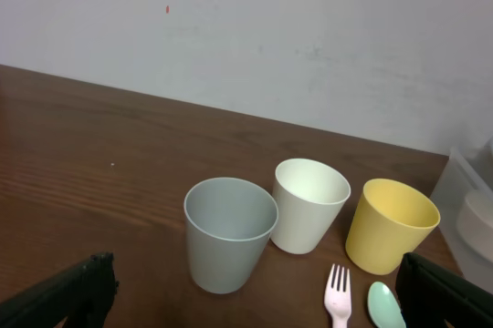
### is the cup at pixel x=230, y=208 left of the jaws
yes

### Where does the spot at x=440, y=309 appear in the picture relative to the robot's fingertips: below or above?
below

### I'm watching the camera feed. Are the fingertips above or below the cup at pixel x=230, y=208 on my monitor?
below

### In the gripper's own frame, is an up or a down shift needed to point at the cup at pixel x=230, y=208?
down

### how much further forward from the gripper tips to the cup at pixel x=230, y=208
6.6 inches

